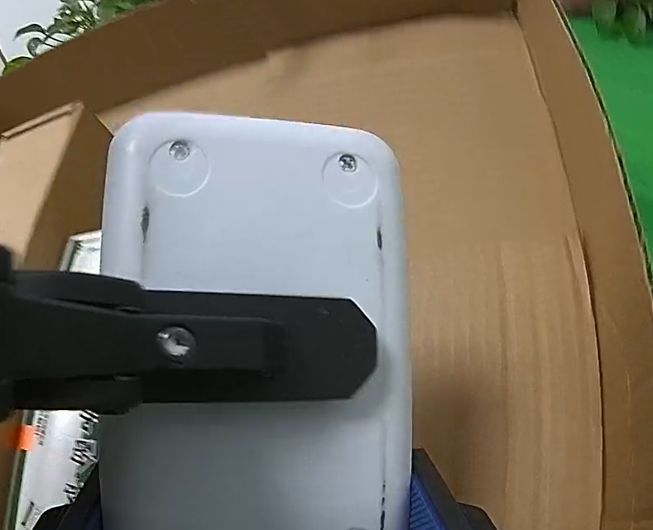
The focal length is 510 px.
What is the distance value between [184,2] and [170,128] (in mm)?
244

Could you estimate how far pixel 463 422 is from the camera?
179 mm

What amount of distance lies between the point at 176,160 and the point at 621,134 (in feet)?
1.39

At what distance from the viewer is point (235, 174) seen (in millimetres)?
99

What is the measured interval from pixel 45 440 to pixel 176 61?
0.26 meters

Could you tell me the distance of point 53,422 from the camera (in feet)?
0.63

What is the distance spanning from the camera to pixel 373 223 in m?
0.11

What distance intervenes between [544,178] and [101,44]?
29.5 cm

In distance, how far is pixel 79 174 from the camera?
0.26 m

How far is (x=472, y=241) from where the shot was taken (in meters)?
0.21

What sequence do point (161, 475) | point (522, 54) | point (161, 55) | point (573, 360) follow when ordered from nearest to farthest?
point (161, 475) → point (573, 360) → point (522, 54) → point (161, 55)

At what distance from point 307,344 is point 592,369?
136 millimetres

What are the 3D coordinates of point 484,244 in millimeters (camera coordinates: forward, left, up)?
(212, -68, 10)

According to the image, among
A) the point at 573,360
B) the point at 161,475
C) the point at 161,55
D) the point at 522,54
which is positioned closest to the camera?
the point at 161,475

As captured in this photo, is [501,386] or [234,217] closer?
[234,217]

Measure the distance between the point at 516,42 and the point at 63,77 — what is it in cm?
31.6

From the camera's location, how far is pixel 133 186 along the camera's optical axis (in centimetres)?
9.3

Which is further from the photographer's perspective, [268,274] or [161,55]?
[161,55]

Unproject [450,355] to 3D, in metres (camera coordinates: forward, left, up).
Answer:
(0.193, -0.049, -0.035)

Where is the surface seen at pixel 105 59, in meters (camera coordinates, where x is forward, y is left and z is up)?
(0.322, 0.153, 0.153)

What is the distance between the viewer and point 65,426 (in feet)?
0.62

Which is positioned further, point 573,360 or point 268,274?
point 573,360

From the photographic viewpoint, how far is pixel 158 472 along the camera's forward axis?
0.09m
